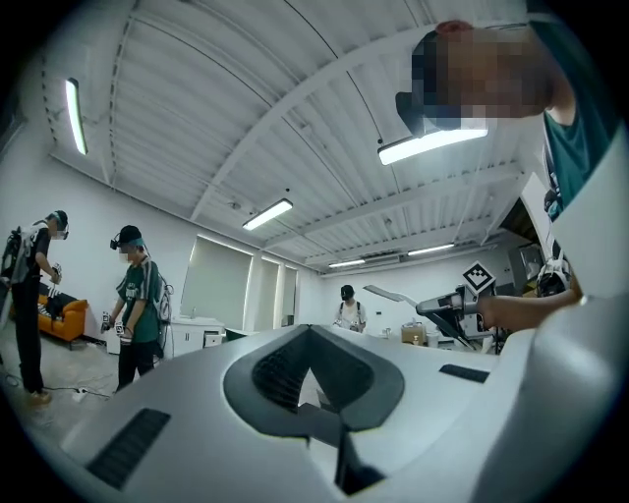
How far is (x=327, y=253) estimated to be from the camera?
14.874 ft

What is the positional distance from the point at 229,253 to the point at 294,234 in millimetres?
1669

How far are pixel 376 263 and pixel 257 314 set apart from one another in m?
3.754

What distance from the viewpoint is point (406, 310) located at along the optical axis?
3859 mm

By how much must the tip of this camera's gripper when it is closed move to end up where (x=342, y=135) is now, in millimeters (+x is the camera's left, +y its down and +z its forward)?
(-309, -1237, 1164)

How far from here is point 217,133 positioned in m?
1.179

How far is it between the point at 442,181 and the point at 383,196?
916 mm

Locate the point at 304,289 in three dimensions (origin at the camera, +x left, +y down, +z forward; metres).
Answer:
(0.250, 1.321, 4.972)

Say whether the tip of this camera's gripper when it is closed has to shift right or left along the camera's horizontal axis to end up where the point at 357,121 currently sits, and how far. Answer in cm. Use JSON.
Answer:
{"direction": "right", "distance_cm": 42.9}

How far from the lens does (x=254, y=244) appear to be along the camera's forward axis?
11.646ft

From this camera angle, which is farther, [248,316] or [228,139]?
[248,316]

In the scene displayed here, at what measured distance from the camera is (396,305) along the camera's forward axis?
408.1cm

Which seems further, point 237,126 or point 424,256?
point 424,256

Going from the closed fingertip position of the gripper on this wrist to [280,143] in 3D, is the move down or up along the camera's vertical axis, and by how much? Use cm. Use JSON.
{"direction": "up", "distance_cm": 121.1}

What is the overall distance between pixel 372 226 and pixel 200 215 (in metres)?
3.553

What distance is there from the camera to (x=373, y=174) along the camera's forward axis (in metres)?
1.725

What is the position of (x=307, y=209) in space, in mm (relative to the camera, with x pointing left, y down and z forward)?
(76, -715, 2522)

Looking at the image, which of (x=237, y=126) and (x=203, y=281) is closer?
(x=237, y=126)

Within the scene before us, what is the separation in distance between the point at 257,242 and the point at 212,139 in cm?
264.0

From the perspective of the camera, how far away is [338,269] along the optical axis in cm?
533.6

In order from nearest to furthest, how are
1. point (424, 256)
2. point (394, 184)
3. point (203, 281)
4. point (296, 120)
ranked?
point (296, 120)
point (394, 184)
point (203, 281)
point (424, 256)

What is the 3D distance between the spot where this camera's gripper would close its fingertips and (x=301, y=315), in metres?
4.973

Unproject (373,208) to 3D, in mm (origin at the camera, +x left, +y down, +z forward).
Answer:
(-983, -663, 2188)

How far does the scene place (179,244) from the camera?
2358 mm

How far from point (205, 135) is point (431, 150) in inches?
100.98

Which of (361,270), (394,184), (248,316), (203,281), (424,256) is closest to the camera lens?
(394,184)

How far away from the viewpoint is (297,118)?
3.681 feet
